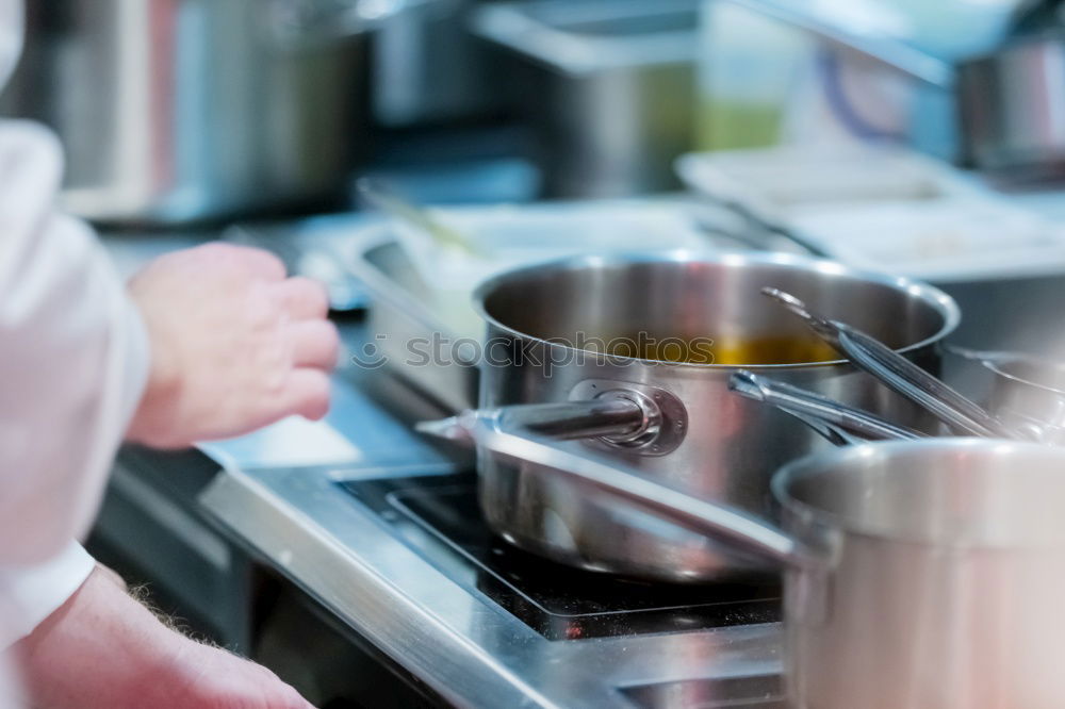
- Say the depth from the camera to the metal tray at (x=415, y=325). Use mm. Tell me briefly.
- Estimated at 1424 mm.
